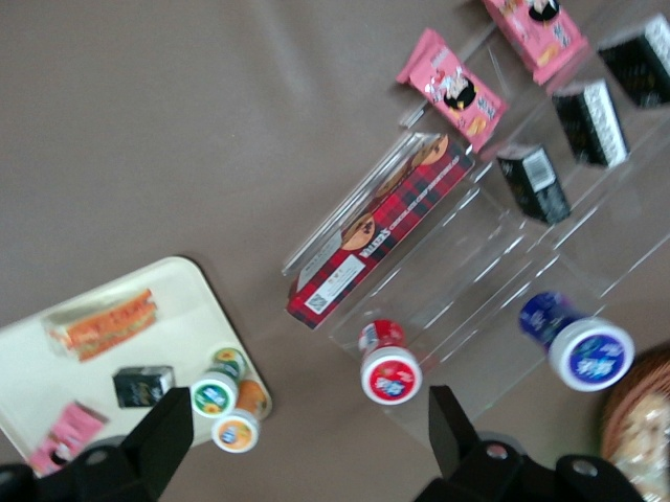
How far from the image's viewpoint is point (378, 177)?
0.50m

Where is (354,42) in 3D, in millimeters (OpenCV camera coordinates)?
(17, -240, 459)

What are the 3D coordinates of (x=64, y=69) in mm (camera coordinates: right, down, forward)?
(-320, -212, 465)

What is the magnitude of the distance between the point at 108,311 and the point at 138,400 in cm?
14.6

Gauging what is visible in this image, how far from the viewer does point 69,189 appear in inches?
19.72

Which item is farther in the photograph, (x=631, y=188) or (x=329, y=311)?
(x=631, y=188)

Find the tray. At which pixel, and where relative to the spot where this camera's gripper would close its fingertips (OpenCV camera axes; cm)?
(32, 387), offset (-42.9, 14.2, 41.7)

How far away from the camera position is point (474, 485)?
0.267 feet

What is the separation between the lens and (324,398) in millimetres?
581

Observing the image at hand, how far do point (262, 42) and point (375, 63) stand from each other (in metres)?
0.13

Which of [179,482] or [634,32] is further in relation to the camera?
[179,482]

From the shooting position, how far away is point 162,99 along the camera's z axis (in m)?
0.47

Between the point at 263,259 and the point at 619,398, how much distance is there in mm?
516

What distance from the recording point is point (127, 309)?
1.655ft

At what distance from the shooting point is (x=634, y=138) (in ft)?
1.60

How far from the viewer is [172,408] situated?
123 millimetres

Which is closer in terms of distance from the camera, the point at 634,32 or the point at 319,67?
the point at 634,32

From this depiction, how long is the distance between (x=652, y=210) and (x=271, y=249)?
492 mm
